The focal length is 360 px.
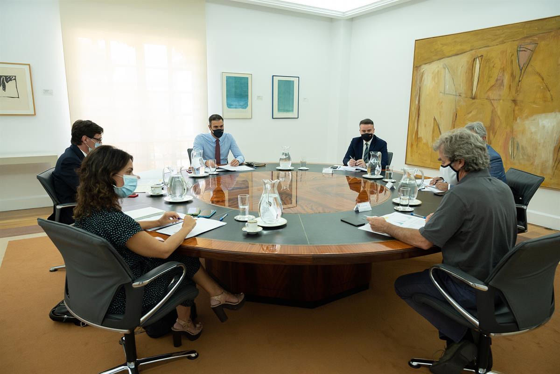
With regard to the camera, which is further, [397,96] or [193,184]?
[397,96]

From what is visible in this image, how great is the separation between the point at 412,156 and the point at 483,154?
4294mm

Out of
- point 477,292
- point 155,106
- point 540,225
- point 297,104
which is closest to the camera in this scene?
point 477,292

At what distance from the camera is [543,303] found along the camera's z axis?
167 cm

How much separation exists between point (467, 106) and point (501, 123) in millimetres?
530

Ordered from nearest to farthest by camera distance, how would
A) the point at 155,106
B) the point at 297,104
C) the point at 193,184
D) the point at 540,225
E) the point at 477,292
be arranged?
the point at 477,292 → the point at 193,184 → the point at 540,225 → the point at 155,106 → the point at 297,104

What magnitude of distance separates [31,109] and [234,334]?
4.47m

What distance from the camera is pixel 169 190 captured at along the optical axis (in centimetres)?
252

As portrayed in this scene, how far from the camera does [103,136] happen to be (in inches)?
208

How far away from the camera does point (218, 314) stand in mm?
2066

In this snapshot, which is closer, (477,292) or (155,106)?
(477,292)

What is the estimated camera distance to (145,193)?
277 centimetres

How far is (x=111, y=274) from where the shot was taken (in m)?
1.53

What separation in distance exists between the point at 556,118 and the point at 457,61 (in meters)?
1.52

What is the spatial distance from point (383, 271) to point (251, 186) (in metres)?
1.43

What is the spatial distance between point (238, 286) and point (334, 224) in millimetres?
970

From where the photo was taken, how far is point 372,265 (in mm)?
3182

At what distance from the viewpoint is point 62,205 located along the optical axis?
2.64 metres

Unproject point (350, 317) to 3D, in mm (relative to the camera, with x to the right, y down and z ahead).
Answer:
(500, 922, 2525)

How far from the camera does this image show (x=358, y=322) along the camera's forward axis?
97.2 inches

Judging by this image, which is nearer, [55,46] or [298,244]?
[298,244]

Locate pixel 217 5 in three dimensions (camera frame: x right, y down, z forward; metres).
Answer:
(-1.01, -2.93, 5.77)

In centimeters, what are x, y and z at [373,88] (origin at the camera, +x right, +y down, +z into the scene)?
(168, -178, 643)
